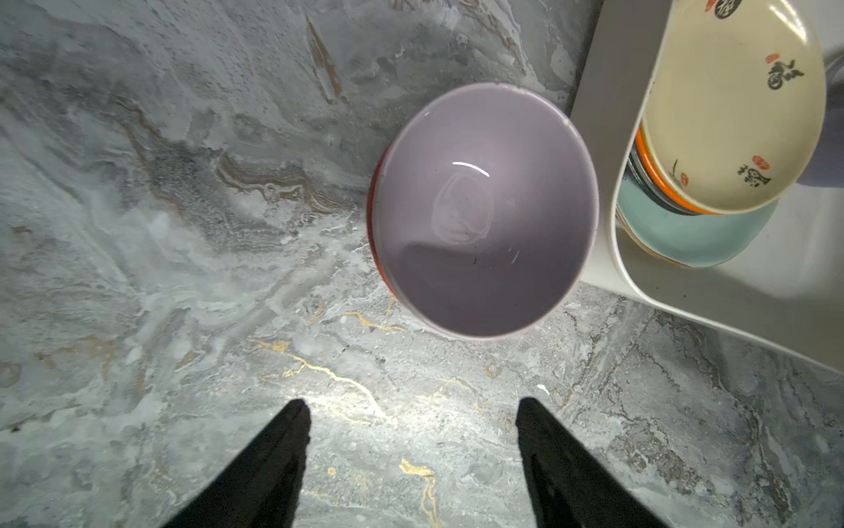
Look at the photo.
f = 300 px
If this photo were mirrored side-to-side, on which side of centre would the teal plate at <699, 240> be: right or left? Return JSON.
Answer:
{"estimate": "left"}
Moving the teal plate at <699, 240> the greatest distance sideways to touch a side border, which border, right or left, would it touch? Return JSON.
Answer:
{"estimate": "left"}
